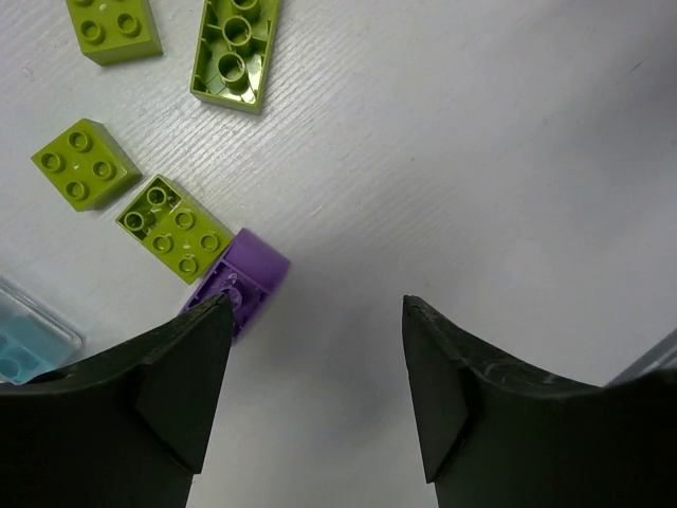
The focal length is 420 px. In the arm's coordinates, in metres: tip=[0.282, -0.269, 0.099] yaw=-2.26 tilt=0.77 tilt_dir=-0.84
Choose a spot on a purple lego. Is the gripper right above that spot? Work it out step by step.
Purple lego: at (250, 270)
Where the gripper would land: (299, 269)
Offset right in the picture ≈ -0.026 m
Offset up in the picture ≈ 0.003 m
Picture right, in the arm's axes = (cos(yaw), sin(yaw)) = (cos(-2.26), sin(-2.26)) = (-0.636, -0.772)
Picture up, in the arm's axes = (-sin(yaw), cos(yaw)) = (0.772, -0.636)
Move = offset right * picture right + offset up * picture up = -0.026 * (-0.636, -0.772) + 0.003 * (0.772, -0.636) = (0.019, 0.018) m
New position = tip + move = (0.282, -0.269) + (0.019, 0.018) = (0.301, -0.251) m
Distance to move = sqrt(0.019^2 + 0.018^2) = 0.026 m
Lined up (within 0.02 m)? 0.026 >= 0.02, so no
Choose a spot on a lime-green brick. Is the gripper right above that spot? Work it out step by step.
Lime-green brick: at (83, 163)
Where the gripper would land: (299, 269)
Offset right in the picture ≈ -0.102 m
Offset up in the picture ≈ 0.055 m
Picture right, in the arm's axes = (cos(yaw), sin(yaw)) = (cos(-2.26), sin(-2.26)) = (-0.636, -0.772)
Picture up, in the arm's axes = (-sin(yaw), cos(yaw)) = (0.772, -0.636)
Move = offset right * picture right + offset up * picture up = -0.102 * (-0.636, -0.772) + 0.055 * (0.772, -0.636) = (0.107, 0.044) m
New position = tip + move = (0.282, -0.269) + (0.107, 0.044) = (0.389, -0.225) m
Distance to move = sqrt(0.107^2 + 0.044^2) = 0.116 m
Lined up (within 0.02 m)? 0.116 >= 0.02, so no
